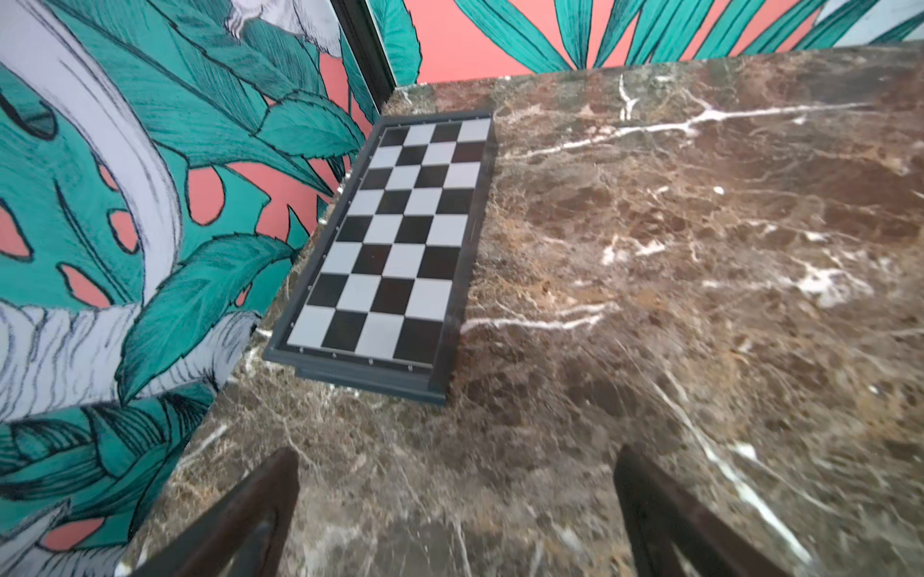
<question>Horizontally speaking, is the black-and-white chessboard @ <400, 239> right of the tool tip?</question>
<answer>no</answer>
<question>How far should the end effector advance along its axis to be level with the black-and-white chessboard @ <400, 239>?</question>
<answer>0.175 m more.</answer>
